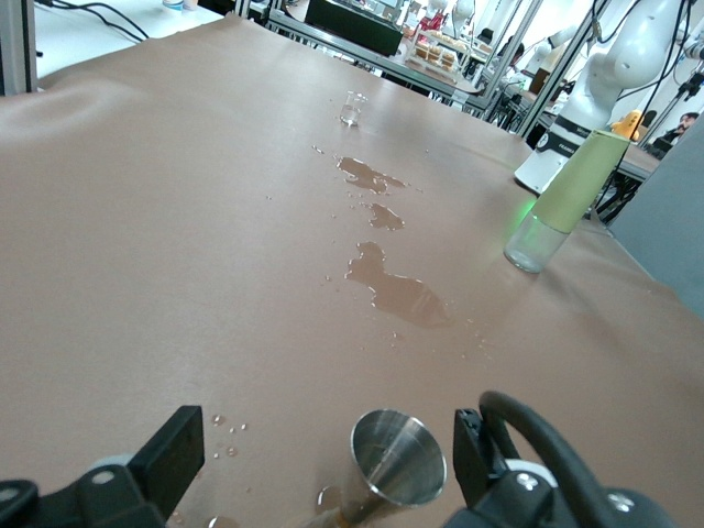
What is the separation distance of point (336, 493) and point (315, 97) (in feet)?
3.19

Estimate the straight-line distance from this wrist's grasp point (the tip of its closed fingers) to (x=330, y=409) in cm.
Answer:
18.8

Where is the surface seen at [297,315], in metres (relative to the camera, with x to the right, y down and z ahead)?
(-0.057, 0.045, 0.418)

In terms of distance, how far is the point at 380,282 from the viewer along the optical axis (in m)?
0.52

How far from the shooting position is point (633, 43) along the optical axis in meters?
0.85

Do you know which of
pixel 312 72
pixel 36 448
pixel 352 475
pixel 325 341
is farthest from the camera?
pixel 312 72

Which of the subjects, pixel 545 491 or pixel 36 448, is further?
pixel 36 448

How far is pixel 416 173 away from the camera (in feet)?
2.92

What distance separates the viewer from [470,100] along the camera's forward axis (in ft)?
7.41

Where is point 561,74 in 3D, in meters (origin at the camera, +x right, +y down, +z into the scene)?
(0.775, -0.731, 1.590)

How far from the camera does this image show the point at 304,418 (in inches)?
12.97

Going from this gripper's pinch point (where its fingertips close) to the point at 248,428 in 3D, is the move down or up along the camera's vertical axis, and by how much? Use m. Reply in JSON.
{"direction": "down", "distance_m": 0.053}

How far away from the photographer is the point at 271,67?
1139mm

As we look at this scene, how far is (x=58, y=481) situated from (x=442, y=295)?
0.43 meters

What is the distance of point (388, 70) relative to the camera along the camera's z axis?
84.38 inches

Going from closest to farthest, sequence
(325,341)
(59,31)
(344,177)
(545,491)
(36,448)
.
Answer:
(545,491) → (36,448) → (325,341) → (344,177) → (59,31)

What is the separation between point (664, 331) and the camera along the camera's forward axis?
2.347 ft

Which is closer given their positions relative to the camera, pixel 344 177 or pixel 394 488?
pixel 394 488

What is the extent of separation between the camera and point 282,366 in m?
0.36

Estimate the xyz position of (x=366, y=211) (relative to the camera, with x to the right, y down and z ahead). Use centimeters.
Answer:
(1.8, -8.8, 65.8)

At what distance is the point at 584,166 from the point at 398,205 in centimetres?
28.5

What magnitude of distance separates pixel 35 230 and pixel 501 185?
957 mm

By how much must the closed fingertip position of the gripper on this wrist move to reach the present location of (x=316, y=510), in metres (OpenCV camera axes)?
(-0.015, 0.097, 0.114)

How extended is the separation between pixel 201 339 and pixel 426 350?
0.741ft

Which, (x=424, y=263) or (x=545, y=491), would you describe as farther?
(x=424, y=263)

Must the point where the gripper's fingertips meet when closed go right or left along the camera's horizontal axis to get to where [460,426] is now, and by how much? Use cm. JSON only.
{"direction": "right", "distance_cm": 4.5}

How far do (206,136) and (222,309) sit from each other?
0.38 meters
